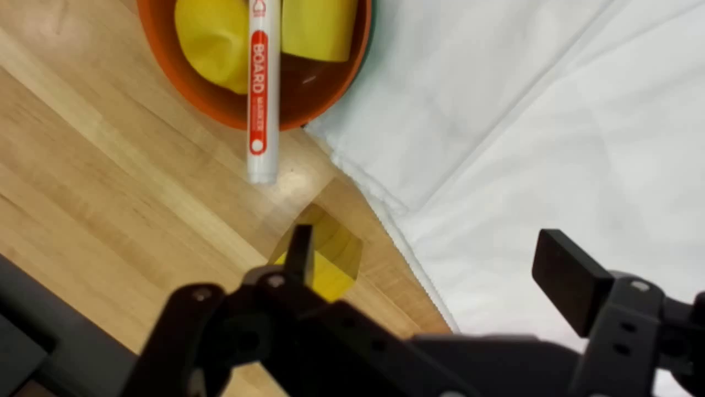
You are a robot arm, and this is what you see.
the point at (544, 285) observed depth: 6.0 in
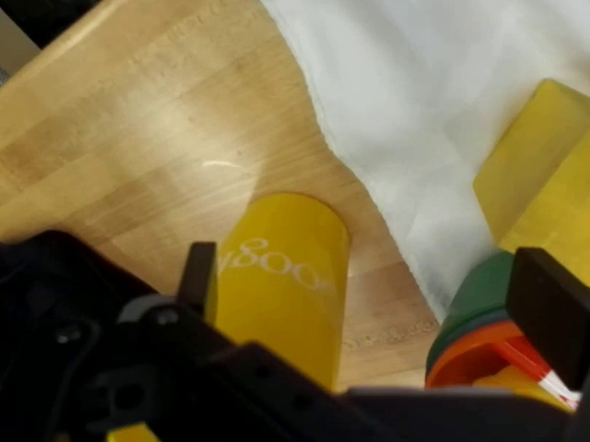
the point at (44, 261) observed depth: 12.0 in
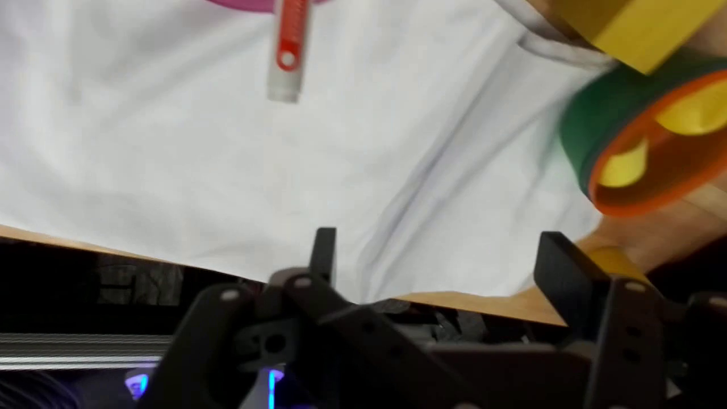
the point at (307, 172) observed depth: 12.3 in
